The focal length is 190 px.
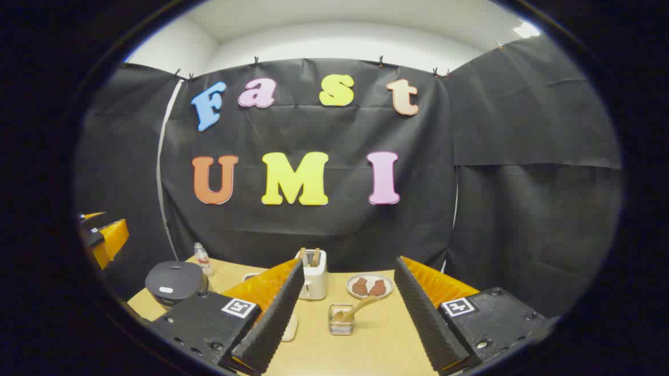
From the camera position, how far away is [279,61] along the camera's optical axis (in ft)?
2.94

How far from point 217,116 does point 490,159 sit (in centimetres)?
152.6

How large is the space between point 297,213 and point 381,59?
1.24m

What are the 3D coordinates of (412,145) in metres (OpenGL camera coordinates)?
(0.418, 0.260, -0.909)

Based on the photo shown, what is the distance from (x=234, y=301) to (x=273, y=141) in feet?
3.20

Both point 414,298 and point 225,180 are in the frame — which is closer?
point 414,298

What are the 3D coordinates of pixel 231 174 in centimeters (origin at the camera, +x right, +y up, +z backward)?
(-56.4, 8.4, -89.7)

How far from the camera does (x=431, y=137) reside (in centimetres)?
92.3

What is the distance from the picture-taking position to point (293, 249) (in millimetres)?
924

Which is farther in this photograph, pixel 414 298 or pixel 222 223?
pixel 222 223

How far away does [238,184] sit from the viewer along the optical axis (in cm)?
90.8

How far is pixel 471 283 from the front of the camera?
0.64 m

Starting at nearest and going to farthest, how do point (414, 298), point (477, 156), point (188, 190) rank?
point (414, 298) → point (477, 156) → point (188, 190)

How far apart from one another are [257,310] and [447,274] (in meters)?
1.19

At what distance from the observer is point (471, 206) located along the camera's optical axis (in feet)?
2.53

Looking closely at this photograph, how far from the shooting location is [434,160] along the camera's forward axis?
3.017ft

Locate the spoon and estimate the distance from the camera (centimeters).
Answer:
[366, 302], 37.3 centimeters

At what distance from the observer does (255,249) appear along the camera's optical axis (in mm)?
908
